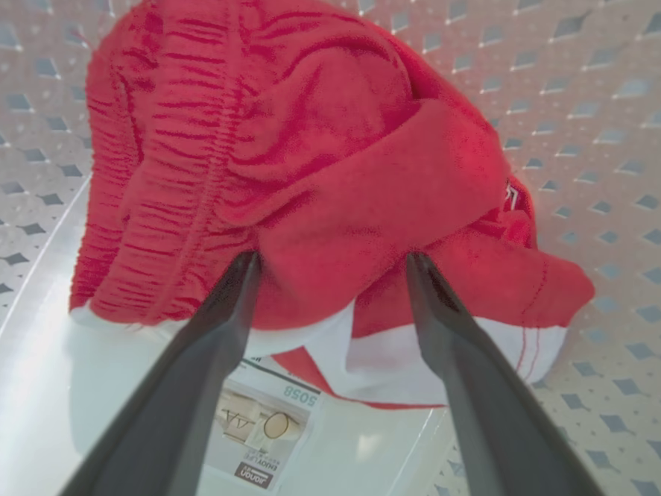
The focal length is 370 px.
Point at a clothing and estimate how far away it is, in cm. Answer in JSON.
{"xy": [291, 145], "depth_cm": 9.8}
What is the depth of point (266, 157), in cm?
9.8
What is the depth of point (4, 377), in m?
0.135
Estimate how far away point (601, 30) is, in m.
0.085
